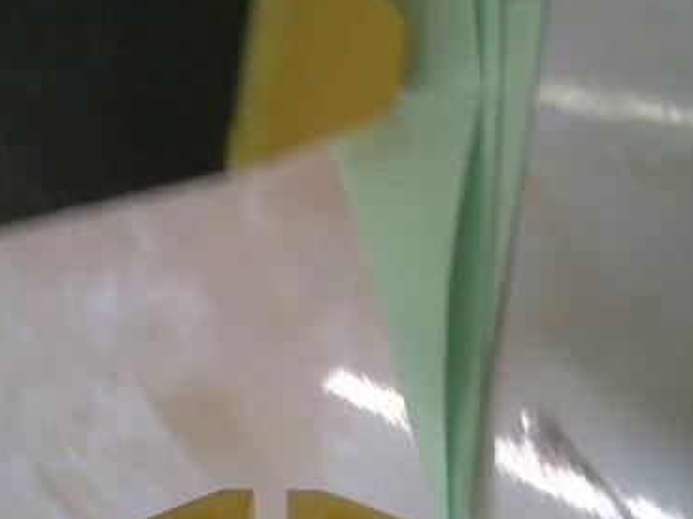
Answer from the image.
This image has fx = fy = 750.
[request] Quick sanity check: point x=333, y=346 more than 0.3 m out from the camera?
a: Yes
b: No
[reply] b
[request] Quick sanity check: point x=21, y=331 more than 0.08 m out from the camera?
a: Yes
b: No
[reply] a
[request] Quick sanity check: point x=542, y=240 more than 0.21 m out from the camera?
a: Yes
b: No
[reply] b
